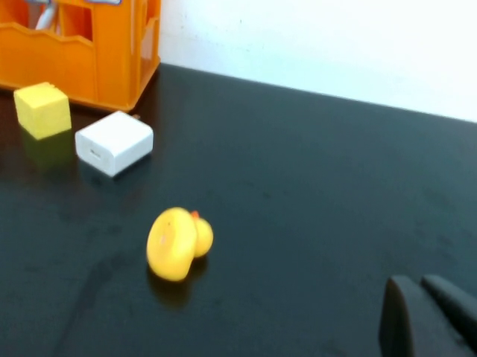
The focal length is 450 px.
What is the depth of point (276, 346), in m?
0.318
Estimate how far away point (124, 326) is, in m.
0.311
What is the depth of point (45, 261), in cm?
33.8
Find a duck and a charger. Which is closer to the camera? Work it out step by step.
Duck: pixel (177, 242), depth ≈ 32.8 cm
Charger: pixel (112, 141), depth ≈ 41.3 cm
Comparison: 32.8 < 41.3
Closer to the camera: duck
